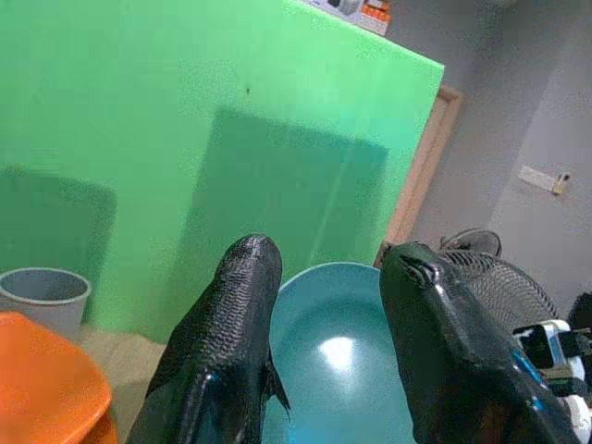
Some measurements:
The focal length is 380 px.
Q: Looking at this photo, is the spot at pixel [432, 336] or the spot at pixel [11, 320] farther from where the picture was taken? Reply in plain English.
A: Between the spot at pixel [432, 336] and the spot at pixel [11, 320], the one lying at greater depth is the spot at pixel [11, 320].
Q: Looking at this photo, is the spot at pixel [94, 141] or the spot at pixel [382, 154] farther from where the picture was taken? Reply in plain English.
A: Between the spot at pixel [94, 141] and the spot at pixel [382, 154], the one lying at greater depth is the spot at pixel [382, 154].
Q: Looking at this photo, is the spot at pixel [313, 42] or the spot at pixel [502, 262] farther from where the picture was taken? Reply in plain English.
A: Between the spot at pixel [313, 42] and the spot at pixel [502, 262], the one lying at greater depth is the spot at pixel [502, 262].
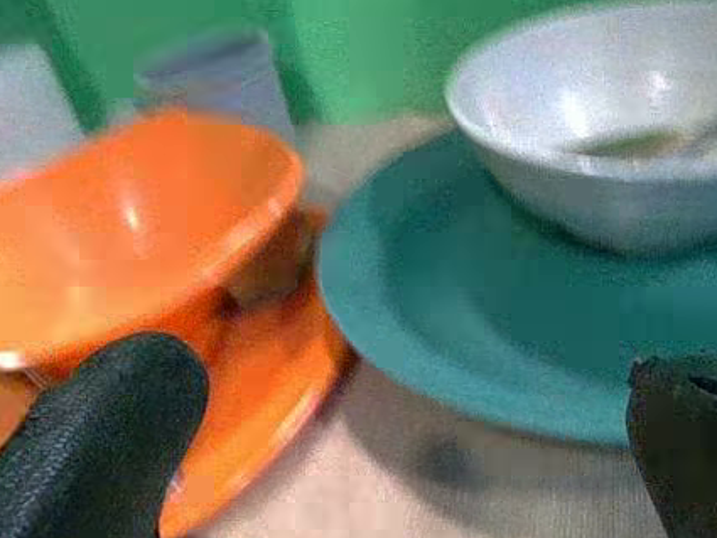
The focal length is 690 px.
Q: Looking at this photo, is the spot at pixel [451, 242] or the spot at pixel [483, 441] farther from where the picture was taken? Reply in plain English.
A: Between the spot at pixel [451, 242] and the spot at pixel [483, 441], the one lying at greater depth is the spot at pixel [451, 242].
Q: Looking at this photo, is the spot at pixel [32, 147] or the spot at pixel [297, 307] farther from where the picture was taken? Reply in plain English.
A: Between the spot at pixel [32, 147] and the spot at pixel [297, 307], the one lying at greater depth is the spot at pixel [32, 147].
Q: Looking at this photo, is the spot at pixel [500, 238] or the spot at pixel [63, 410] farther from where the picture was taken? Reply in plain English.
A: Between the spot at pixel [500, 238] and the spot at pixel [63, 410], the one lying at greater depth is the spot at pixel [500, 238].
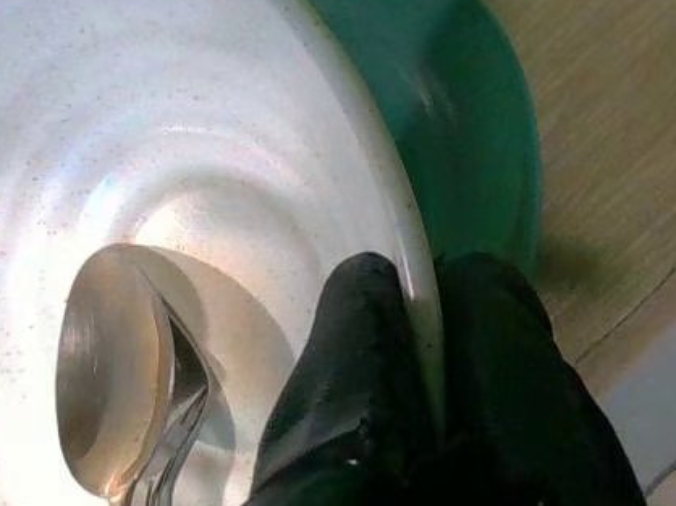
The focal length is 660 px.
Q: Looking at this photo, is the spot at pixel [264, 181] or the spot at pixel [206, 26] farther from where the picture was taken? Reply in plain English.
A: Between the spot at pixel [264, 181] and the spot at pixel [206, 26], the one lying at greater depth is the spot at pixel [264, 181].
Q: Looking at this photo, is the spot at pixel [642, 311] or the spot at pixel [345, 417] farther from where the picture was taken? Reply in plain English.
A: Between the spot at pixel [642, 311] and the spot at pixel [345, 417], the one lying at greater depth is the spot at pixel [642, 311].
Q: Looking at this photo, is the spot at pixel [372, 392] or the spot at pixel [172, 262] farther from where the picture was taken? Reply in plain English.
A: Between the spot at pixel [372, 392] and the spot at pixel [172, 262], the one lying at greater depth is the spot at pixel [172, 262].
